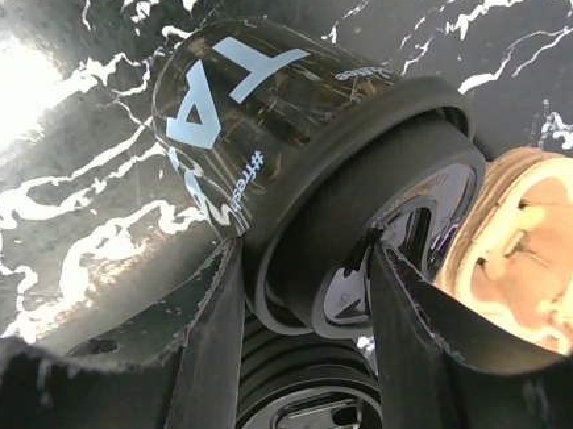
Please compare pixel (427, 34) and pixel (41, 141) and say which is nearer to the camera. pixel (41, 141)
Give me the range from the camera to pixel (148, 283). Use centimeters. 28.3 cm
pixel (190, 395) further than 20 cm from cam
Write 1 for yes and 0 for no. 0
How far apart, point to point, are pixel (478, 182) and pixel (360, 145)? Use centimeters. 6.1 cm
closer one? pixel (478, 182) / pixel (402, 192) pixel (402, 192)
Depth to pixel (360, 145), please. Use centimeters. 12.0 cm
